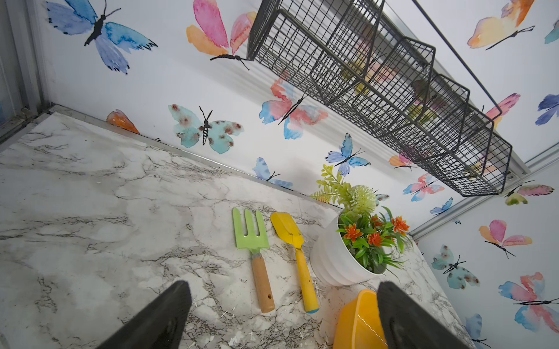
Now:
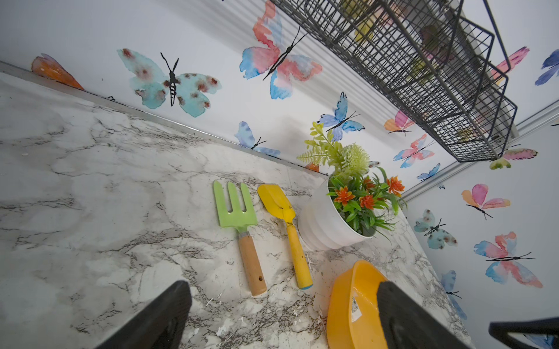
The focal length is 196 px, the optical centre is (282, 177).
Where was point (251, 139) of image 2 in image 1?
[266, 172]
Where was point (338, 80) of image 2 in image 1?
[342, 124]
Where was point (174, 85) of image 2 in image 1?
[206, 129]
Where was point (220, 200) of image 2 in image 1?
[238, 225]
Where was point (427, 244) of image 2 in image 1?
[447, 282]
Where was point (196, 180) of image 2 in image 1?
[219, 206]
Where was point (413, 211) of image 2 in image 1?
[430, 247]
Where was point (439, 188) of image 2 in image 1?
[454, 223]
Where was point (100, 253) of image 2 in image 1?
[142, 262]
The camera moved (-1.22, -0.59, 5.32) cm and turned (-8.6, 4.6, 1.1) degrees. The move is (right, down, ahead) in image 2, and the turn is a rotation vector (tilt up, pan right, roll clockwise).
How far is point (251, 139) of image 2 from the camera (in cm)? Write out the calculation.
Match in image 1: (266, 172)
Lens distortion: small
Corrected for the turn = (266, 172) rotated by (8.6, -4.6, -1.1) degrees = (249, 142)
Disparity in y = 142 - 139 = 3 px, too small to triangulate
Depth by eye ~ 48.5 cm
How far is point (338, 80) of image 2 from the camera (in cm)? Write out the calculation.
Match in image 1: (342, 124)
Lens distortion: small, but non-square pixels can throw off triangulation
Depth by eye ~ 41.3 cm
